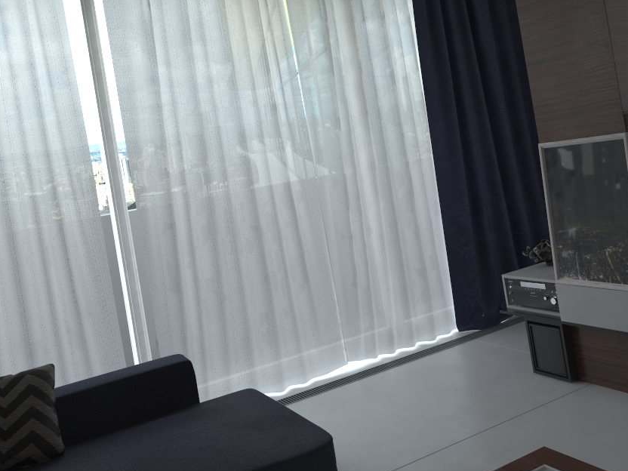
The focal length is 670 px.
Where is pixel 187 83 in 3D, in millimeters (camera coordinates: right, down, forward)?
(-714, -855, 3681)

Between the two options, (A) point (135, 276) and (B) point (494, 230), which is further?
(B) point (494, 230)

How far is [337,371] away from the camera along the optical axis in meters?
4.23

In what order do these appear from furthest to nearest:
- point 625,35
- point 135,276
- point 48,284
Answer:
point 135,276 > point 48,284 > point 625,35

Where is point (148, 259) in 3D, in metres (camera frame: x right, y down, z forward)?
(-0.89, 0.13, 3.62)

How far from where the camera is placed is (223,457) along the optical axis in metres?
2.48

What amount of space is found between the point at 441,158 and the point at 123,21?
7.38 feet

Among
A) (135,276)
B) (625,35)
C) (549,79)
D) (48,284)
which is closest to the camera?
(625,35)

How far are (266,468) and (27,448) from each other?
3.12 ft

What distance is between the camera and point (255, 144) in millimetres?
3925

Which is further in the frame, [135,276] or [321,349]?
[321,349]

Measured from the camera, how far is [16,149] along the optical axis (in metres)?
3.37

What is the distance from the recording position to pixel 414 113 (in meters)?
4.48

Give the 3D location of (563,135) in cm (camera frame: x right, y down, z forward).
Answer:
(120, -48, 320)

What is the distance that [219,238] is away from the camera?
150 inches

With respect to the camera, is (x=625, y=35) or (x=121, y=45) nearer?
(x=625, y=35)

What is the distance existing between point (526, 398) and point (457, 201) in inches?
62.2

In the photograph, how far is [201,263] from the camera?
150 inches

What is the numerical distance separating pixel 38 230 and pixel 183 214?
2.48ft

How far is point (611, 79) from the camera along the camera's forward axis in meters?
2.90

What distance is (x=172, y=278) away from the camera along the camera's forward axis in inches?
145

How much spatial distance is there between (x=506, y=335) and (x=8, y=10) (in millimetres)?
3496

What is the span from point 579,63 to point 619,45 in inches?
7.6
